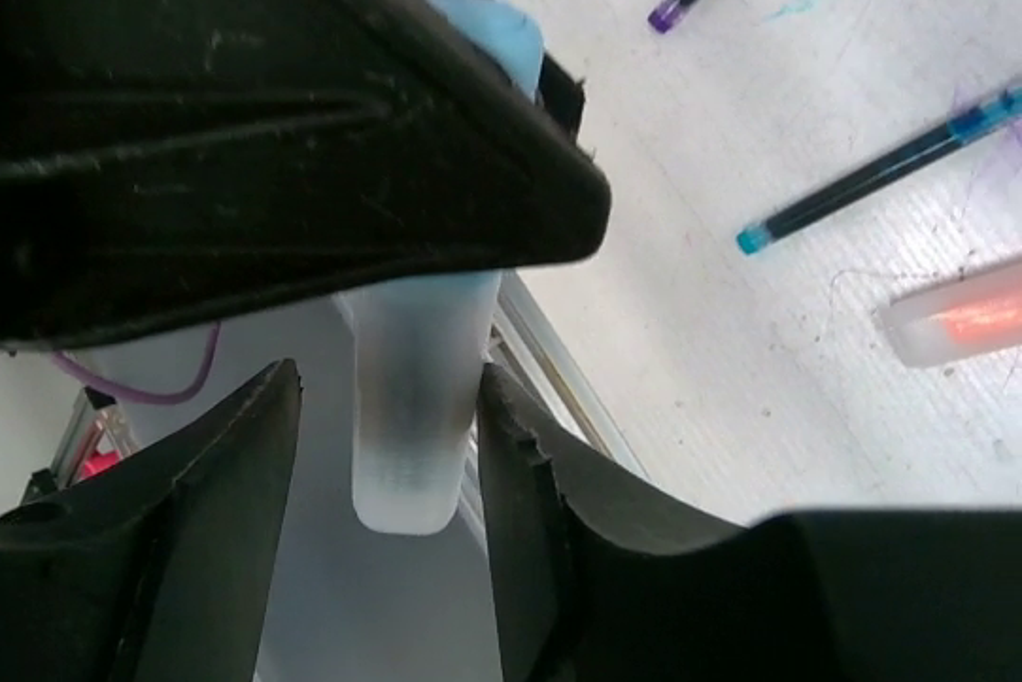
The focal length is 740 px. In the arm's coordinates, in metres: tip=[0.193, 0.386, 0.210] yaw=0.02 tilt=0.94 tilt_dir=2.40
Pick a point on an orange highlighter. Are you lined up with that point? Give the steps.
Orange highlighter: pixel (960, 320)
Spot straight below the gripper: (751, 236)
Gap right in the picture ≈ 0.070 m
Gap up in the picture ≈ -0.013 m
Picture right, in the arm's axes = (cos(yaw), sin(yaw)) = (cos(0.02), sin(0.02)) = (1.000, 0.020)
Picture up, in the arm's axes = (-sin(yaw), cos(yaw)) = (-0.020, 1.000)
Move = gap right · picture right + gap up · picture up = 0.070 · (1.000, 0.020) + (-0.013) · (-0.020, 1.000) = (0.070, -0.012) m
New position = tip + move = (0.193, 0.386) + (0.070, -0.012) = (0.263, 0.374) m
Length of the move = √(0.070² + (-0.012)²) = 0.071 m
Lined up (within 0.02 m)? 0.071 ≥ 0.02, so no
